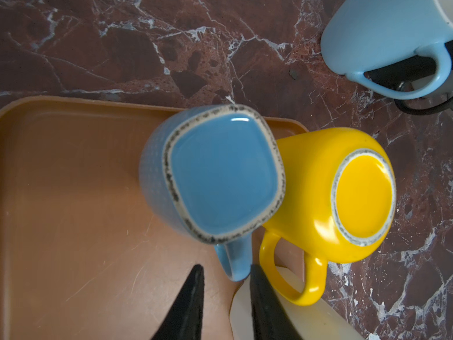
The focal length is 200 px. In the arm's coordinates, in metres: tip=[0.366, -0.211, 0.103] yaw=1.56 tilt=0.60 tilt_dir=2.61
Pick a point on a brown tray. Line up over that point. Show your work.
Brown tray: at (54, 187)
Where the gripper would land: (192, 228)
Offset right in the image ≈ -0.103 m
Offset up in the image ≈ 0.038 m
Image right, in the arm's axes = (cos(yaw), sin(yaw)) = (cos(1.56), sin(1.56)) = (0.011, 1.000)
Image up, in the arm's axes = (-sin(yaw), cos(yaw)) = (-1.000, 0.011)
Move = offset right × image right + offset up × image up = -0.103 × (0.011, 1.000) + 0.038 × (-1.000, 0.011) = (-0.039, -0.103) m
New position = tip + move = (0.366, -0.211) + (-0.039, -0.103) = (0.327, -0.314) m
Distance to move = √((-0.039)² + (-0.103)²) = 0.110 m
Lined up already (within 0.02 m)? 0.110 ≥ 0.02, so no
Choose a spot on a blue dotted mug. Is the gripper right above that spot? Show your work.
Blue dotted mug: at (221, 171)
Where the gripper would land: (192, 228)
Offset right in the image ≈ -0.007 m (as if seen from straight overhead; perspective puts the point's pixel right of the landing spot)
Offset up in the image ≈ 0.048 m
Image right, in the arm's axes = (cos(yaw), sin(yaw)) = (cos(1.56), sin(1.56)) = (0.011, 1.000)
Image up, in the arm's axes = (-sin(yaw), cos(yaw)) = (-1.000, 0.011)
Move = offset right × image right + offset up × image up = -0.007 × (0.011, 1.000) + 0.048 × (-1.000, 0.011) = (-0.048, -0.006) m
New position = tip + move = (0.366, -0.211) + (-0.048, -0.006) = (0.318, -0.217) m
Distance to move = √((-0.048)² + (-0.006)²) = 0.048 m
Lined up (within 0.02 m)? 0.048 ≥ 0.02, so no
